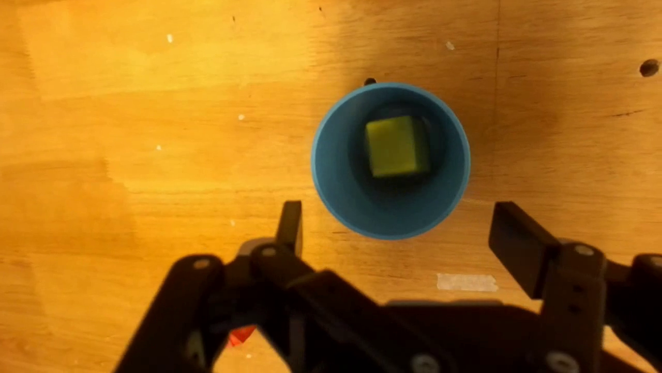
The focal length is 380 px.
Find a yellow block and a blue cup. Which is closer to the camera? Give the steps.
Yellow block: pixel (393, 147), depth ≈ 23.2 cm
Blue cup: pixel (331, 171), depth ≈ 20.4 cm
Compare the depths: 20.4 < 23.2
Closer: blue cup
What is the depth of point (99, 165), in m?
0.34
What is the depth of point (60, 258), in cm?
38.4
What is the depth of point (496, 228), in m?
0.16
